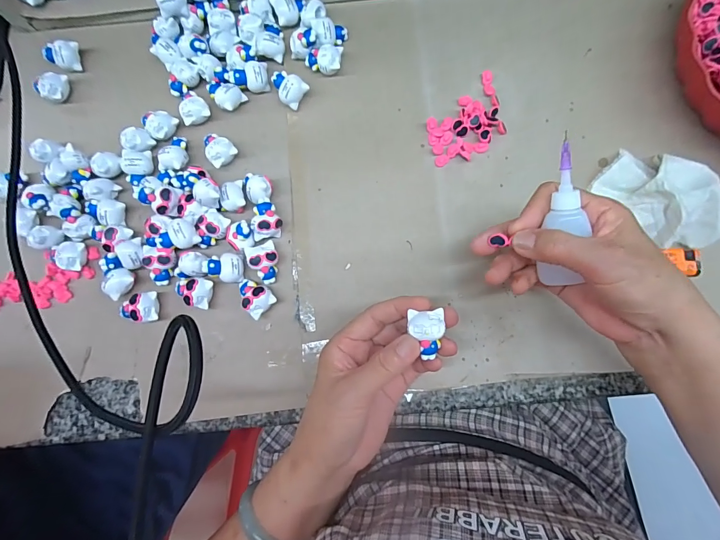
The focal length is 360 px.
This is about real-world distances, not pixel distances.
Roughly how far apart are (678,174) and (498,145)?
143mm

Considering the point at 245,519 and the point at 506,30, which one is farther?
the point at 506,30

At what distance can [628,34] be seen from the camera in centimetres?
33.9

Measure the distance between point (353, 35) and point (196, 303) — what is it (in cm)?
29.0

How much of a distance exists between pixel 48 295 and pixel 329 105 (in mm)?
307

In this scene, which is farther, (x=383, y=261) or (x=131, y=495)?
(x=131, y=495)

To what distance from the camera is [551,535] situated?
201 mm

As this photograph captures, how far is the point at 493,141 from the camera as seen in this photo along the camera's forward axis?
32.9cm

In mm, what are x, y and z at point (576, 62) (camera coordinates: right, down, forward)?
(203, -195, 339)

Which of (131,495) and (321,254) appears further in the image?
(131,495)

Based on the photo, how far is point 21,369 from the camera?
1.061ft

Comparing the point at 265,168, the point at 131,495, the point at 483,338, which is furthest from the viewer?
the point at 131,495

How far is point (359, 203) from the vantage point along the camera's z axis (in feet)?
1.067

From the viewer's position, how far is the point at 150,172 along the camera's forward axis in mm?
329

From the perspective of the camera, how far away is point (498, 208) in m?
0.319

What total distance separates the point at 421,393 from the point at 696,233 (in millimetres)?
264

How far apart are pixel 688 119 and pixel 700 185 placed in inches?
3.07

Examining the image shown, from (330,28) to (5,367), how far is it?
422mm

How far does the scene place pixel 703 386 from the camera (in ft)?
0.718

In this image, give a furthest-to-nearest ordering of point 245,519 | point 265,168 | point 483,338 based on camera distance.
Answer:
1. point 265,168
2. point 483,338
3. point 245,519

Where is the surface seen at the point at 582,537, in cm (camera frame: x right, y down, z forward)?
(12.4, 14.8, 20.0)

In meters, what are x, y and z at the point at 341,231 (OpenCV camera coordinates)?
(-0.017, -0.035, 0.322)

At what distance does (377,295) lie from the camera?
1.033 ft
